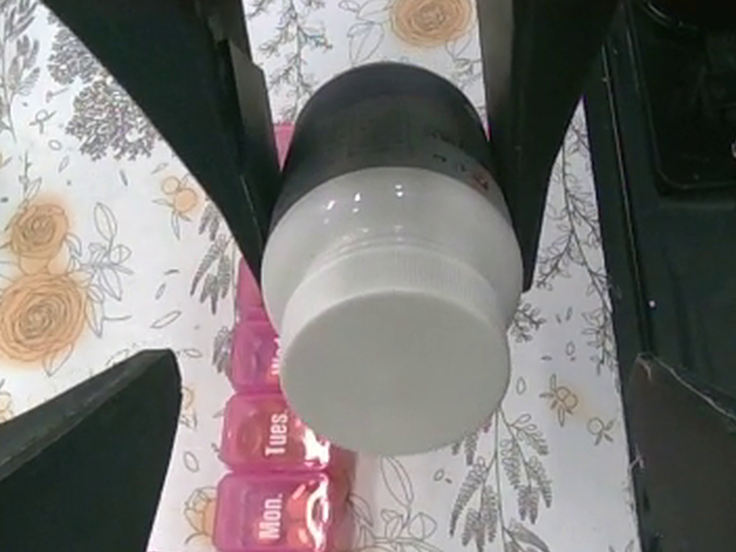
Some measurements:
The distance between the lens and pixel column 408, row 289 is 12.8 centimetres.
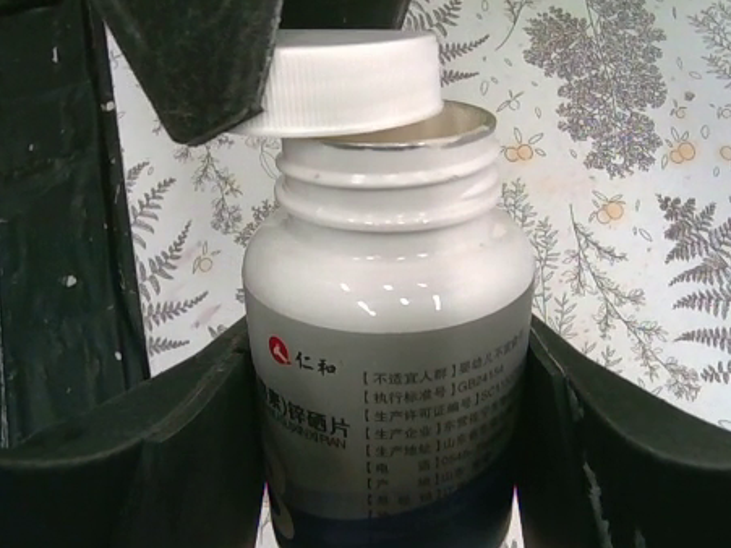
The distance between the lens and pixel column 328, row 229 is 9.6 centimetres.
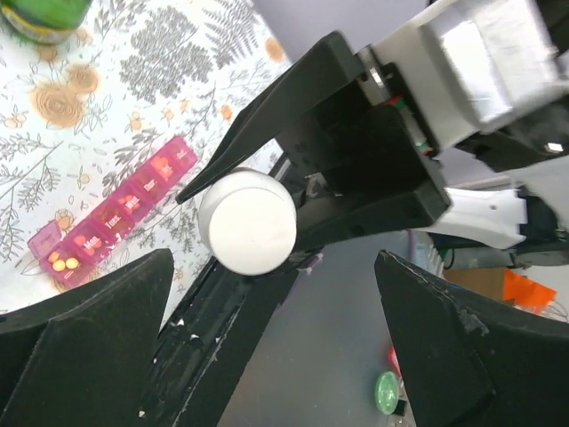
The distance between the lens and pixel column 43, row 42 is 33.4 centimetres.
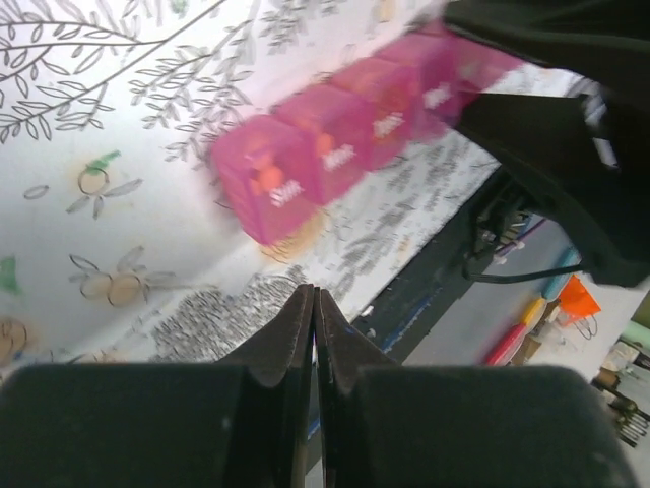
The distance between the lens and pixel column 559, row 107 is 19.6 centimetres.
